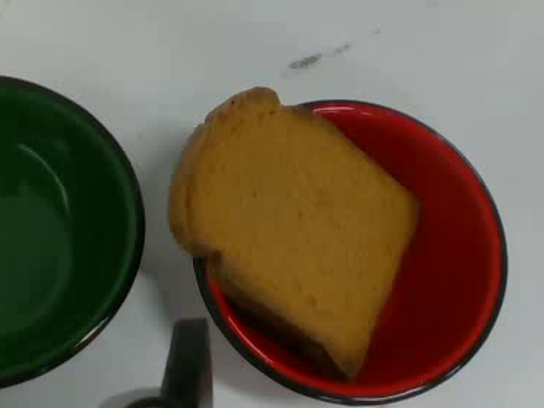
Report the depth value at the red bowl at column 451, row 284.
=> Approximately 39.2 cm.
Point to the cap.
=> I can't spot any cap.
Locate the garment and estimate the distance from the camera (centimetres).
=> No garment in view, so I can't say.
